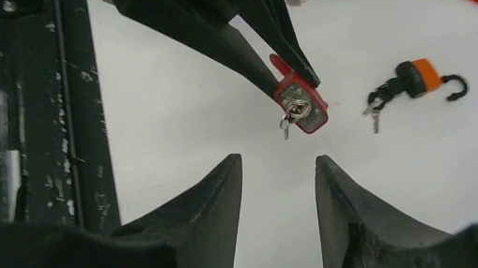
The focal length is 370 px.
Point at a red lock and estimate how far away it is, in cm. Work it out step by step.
Pixel: (292, 90)
Edge pixels: (280, 105), (306, 82)
Span in the image = √((306 − 280)² + (105 − 82)²) = 35 px
Real span ≈ 2.0 cm
Depth = focal length × real span / span in the image = 370 × 2.0 / 35 = 21.1 cm
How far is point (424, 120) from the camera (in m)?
0.447
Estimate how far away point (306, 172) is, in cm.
40.8
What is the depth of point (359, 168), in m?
0.415
